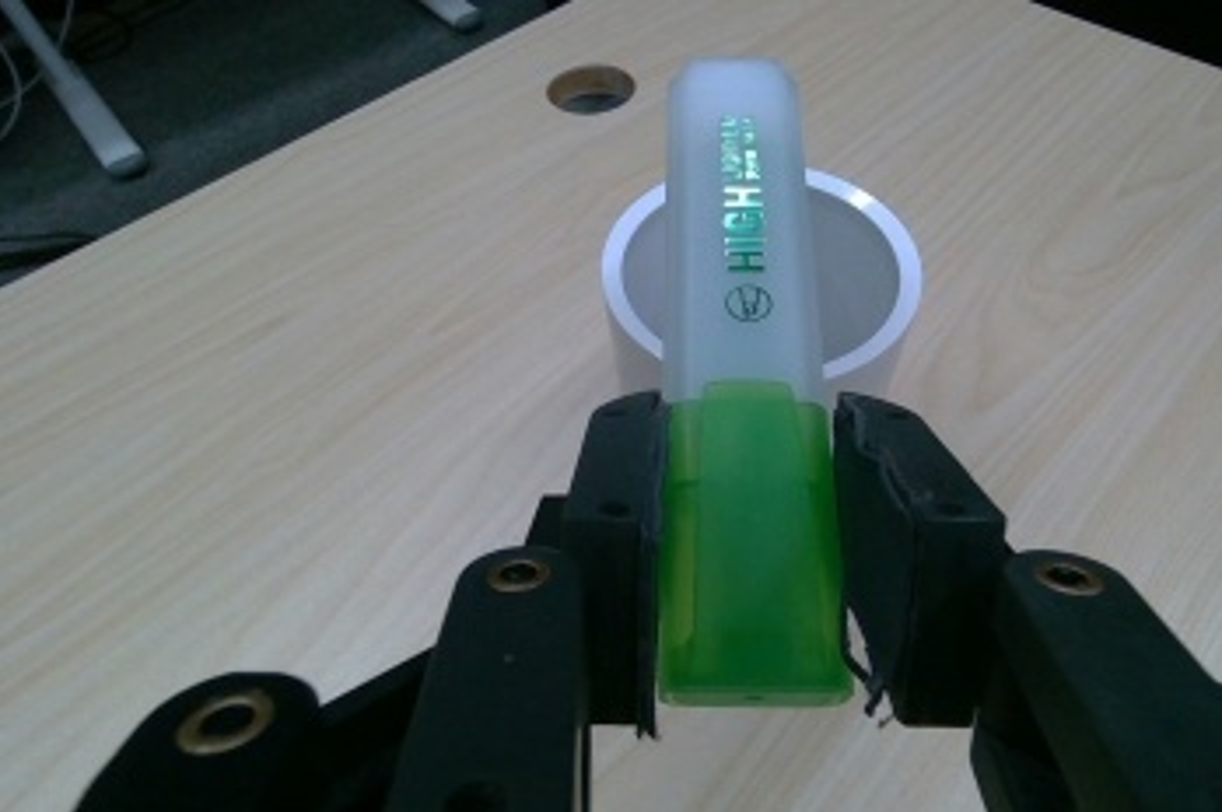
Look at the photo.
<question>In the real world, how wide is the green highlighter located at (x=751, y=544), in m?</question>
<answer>Probably around 0.02 m.</answer>
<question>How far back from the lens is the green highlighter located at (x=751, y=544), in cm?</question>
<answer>That's 8 cm.</answer>
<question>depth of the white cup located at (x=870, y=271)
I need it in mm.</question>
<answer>The white cup located at (x=870, y=271) sits about 222 mm away.</answer>
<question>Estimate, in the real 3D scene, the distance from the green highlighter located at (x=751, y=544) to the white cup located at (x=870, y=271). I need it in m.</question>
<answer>Approximately 0.16 m.</answer>
